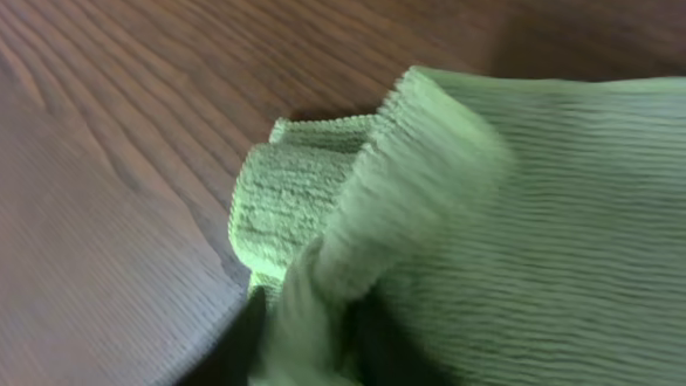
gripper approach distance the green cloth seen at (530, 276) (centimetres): 1.6
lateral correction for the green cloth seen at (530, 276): right
